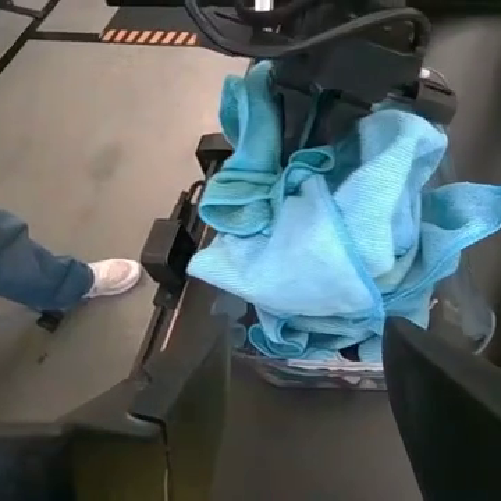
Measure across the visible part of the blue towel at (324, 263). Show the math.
Physical size ≈ 18.2 cm
Edges: (292, 358), (378, 110)
Size in pixels = √((378 - 292)² + (358 - 110)²) = 262 px
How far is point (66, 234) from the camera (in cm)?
152.6
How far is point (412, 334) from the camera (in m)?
0.092
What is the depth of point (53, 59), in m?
2.069
